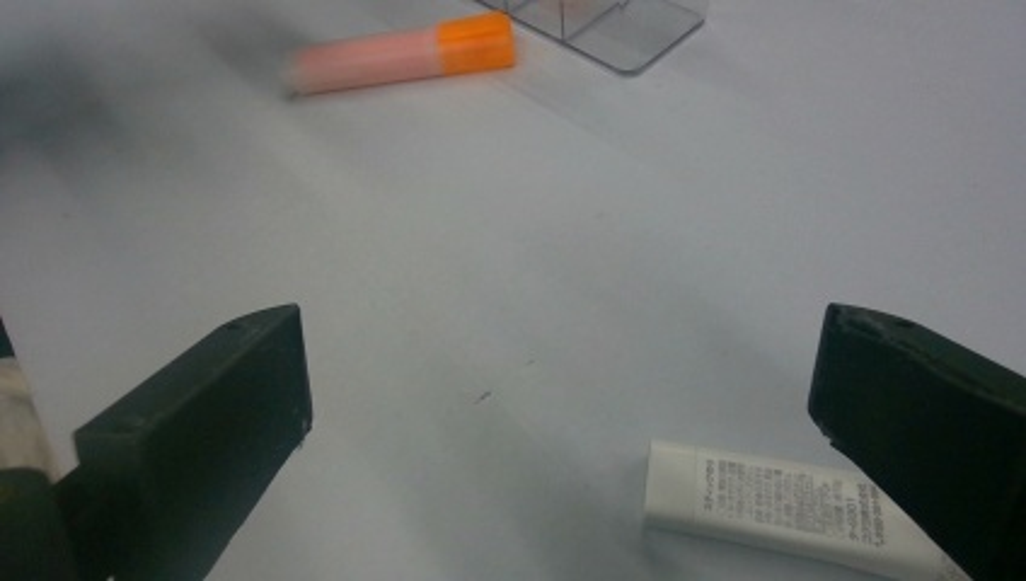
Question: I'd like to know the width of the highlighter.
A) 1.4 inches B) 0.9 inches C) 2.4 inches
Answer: B)

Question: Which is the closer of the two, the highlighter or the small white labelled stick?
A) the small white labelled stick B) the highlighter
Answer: A)

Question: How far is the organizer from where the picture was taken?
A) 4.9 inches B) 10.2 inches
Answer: B)

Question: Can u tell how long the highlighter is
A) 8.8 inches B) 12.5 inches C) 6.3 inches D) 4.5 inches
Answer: D)

